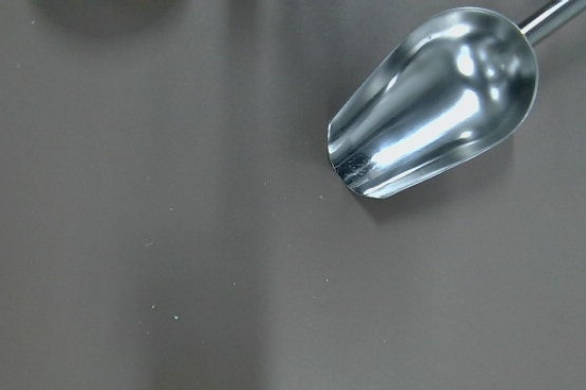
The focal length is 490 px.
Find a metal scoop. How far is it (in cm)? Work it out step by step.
Position in the image: (437, 101)
Edges: (411, 32), (510, 135)
Span in the image = sqrt((510 - 411)**2 + (135 - 32)**2) = 143 px
Real span ~ 9.8 cm
Distance = focal length * real span / span in the image = 490 * 9.8 / 143 = 33.6 cm
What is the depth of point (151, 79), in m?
0.384
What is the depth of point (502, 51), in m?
0.333
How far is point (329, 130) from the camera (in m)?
0.358
